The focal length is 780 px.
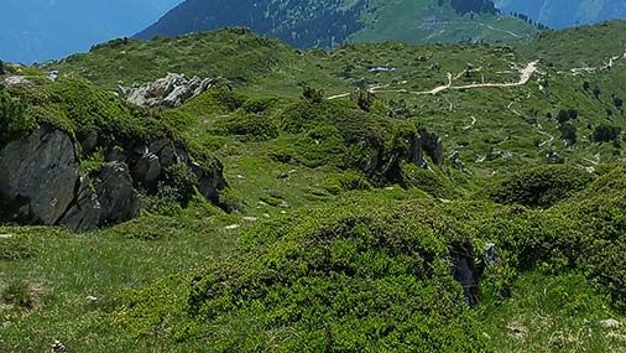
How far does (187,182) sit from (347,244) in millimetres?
29677

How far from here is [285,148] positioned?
247ft

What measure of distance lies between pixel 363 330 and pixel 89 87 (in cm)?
3444

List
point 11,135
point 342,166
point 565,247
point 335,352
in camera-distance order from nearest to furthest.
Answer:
point 335,352
point 565,247
point 11,135
point 342,166

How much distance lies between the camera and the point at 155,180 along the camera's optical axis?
159ft

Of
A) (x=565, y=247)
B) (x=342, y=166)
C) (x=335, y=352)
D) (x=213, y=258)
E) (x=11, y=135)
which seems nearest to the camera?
(x=335, y=352)

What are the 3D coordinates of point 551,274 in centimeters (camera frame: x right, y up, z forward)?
(772, -317, 2513)

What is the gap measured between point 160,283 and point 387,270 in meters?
7.31

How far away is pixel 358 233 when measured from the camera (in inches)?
874

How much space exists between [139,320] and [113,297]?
11.2 feet

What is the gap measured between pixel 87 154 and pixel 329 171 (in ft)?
97.5

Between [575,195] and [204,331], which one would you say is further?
[575,195]

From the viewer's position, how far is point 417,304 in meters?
20.0

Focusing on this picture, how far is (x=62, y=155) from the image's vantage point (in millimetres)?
41724

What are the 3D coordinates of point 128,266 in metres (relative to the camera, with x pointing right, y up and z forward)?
(-6.74, -3.30, 28.52)

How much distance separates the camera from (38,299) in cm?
2432

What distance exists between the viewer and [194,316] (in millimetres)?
20440

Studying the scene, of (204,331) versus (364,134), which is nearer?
(204,331)

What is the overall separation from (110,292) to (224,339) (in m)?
7.48

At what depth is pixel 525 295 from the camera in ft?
79.9

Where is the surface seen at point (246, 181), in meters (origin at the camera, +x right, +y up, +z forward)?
(-5.37, -0.42, 63.44)

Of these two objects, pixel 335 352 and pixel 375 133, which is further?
pixel 375 133

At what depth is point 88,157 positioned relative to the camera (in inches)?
1752
